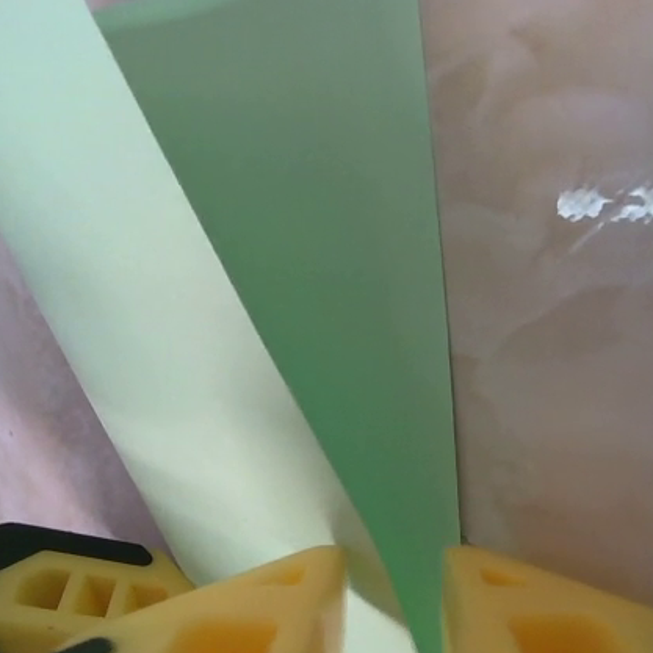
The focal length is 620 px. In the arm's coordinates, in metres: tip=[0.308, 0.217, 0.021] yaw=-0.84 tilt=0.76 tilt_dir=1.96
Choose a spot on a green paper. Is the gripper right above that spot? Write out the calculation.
Green paper: pixel (282, 91)
Going straight down, the gripper lands at: (424, 555)
Gap right in the image ~ -0.024 m
Gap up in the image ~ 0.072 m
Image right, in the arm's axes = (cos(yaw), sin(yaw)) = (cos(-0.84), sin(-0.84)) = (0.667, -0.745)
Image up, in the arm's axes = (-sin(yaw), cos(yaw)) = (0.745, 0.667)
Move = gap right * image right + gap up * image up = -0.024 * (0.667, -0.745) + 0.072 * (0.745, 0.667) = (0.038, 0.066) m
New position = tip + move = (0.308, 0.217) + (0.038, 0.066) = (0.346, 0.283) m
Length of the move = sqrt(0.038**2 + 0.066**2) = 0.076 m
Lined up (within 0.02 m)? 0.076 >= 0.02, so no
